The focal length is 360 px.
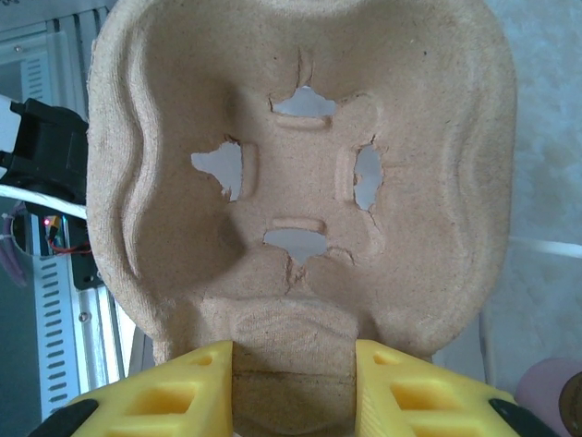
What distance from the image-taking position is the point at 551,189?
42.1cm

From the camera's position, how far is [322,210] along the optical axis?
0.131m

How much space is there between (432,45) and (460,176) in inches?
1.42

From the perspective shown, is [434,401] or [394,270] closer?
[434,401]

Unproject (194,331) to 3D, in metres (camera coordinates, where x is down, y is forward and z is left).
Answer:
(0.030, 0.095, 0.025)

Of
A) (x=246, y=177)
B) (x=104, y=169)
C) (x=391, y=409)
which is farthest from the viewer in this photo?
(x=246, y=177)

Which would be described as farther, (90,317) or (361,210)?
(90,317)

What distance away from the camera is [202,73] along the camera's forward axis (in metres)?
0.107

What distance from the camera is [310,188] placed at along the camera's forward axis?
0.130 meters

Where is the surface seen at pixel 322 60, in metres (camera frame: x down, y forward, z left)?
(-0.047, 0.109, -0.010)

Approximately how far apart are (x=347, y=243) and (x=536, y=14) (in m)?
0.578

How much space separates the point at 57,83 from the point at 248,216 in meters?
0.511

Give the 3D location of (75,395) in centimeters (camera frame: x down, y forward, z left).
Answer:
(18.1, 36.5, 22.0)

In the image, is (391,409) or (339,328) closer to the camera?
(391,409)

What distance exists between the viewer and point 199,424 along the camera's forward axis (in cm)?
5.7

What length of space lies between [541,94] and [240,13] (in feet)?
1.672

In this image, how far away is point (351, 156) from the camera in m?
0.129

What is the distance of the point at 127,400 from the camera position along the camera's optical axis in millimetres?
63

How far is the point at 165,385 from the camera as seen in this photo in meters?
0.070

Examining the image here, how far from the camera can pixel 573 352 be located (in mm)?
363

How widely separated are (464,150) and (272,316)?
0.215 ft

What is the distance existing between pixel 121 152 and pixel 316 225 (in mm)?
68

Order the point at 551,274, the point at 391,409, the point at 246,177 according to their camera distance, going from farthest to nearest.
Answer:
1. the point at 551,274
2. the point at 246,177
3. the point at 391,409
